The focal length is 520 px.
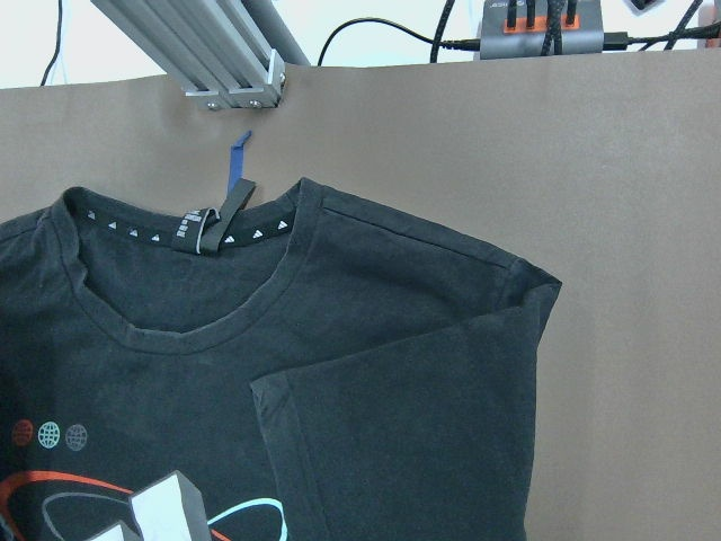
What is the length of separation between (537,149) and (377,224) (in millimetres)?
111

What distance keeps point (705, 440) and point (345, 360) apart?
0.20 meters

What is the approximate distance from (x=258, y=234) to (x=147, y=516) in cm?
19.8

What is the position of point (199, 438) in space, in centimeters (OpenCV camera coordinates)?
(-10.6, 11.1, 33.9)

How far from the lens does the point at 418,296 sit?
0.32 metres

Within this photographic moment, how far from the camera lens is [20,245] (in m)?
0.40

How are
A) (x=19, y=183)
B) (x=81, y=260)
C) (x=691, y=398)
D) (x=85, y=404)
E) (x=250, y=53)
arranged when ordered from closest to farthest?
(x=691, y=398)
(x=250, y=53)
(x=85, y=404)
(x=81, y=260)
(x=19, y=183)

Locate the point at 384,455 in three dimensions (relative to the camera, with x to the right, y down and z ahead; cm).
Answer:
(1.3, 11.0, 30.6)

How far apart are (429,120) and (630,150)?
125 mm

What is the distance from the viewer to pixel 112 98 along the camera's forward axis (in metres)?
0.41

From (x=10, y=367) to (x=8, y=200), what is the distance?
5.35 inches

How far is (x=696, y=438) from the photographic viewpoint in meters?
0.28

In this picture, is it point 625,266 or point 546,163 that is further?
point 546,163

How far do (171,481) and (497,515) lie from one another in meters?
0.20

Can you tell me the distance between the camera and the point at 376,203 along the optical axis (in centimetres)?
33.9

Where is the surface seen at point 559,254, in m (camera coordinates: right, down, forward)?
(0.118, -0.009, 0.312)

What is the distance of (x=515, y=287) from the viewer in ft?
1.00

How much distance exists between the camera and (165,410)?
1.144 ft

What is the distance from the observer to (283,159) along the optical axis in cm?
36.7

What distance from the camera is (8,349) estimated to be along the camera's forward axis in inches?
15.21

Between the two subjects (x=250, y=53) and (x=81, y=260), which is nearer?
(x=250, y=53)

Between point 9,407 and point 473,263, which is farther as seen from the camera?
point 9,407

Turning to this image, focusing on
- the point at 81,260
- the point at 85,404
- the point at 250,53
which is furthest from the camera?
the point at 81,260
